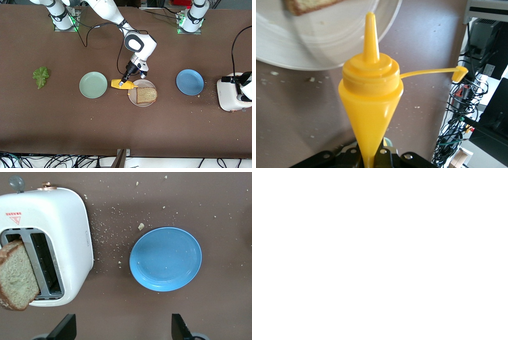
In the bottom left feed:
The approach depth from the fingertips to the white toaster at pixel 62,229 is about 0.119 meters.
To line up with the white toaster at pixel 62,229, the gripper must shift left.
